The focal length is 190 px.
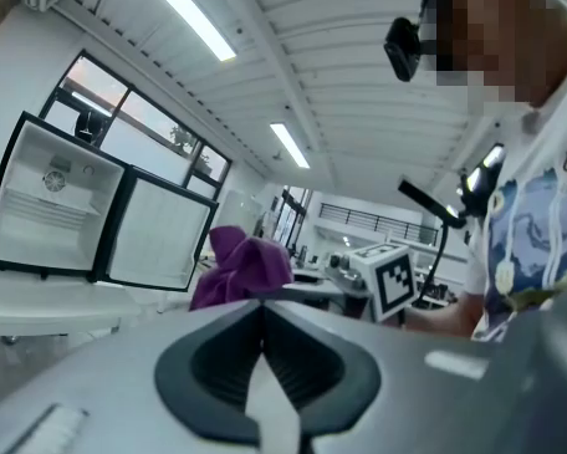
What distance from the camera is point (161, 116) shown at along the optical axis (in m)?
2.308

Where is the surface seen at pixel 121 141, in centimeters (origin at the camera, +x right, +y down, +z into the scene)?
(-226.2, -119.6, 192.3)

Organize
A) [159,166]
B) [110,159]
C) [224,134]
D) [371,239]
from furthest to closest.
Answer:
1. [371,239]
2. [224,134]
3. [159,166]
4. [110,159]

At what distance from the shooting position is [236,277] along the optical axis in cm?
16.7

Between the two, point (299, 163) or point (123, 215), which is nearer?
point (123, 215)

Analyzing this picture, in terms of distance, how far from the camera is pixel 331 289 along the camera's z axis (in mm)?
197

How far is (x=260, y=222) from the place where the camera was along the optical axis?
437.5cm

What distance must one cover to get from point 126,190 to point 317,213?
4.267 m

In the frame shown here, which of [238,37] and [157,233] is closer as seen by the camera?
[157,233]

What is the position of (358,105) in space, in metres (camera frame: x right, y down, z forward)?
(0.861, -1.308, 1.803)

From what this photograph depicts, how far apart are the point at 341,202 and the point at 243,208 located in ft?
7.421

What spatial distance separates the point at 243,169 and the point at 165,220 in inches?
147.77

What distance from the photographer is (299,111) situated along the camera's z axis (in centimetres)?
192.9

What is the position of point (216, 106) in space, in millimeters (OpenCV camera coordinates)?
(-1001, -1891, 2494)

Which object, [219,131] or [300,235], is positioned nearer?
[219,131]

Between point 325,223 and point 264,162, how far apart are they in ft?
6.633

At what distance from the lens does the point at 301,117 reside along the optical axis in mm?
2024

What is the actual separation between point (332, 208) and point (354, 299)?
14.488 feet

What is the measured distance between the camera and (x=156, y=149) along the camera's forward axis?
2.448 metres

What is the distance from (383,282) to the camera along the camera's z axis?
18.7 centimetres

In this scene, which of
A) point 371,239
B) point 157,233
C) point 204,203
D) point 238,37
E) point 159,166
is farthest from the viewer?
point 371,239

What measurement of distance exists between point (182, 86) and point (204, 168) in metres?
1.607

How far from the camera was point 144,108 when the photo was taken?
2039mm
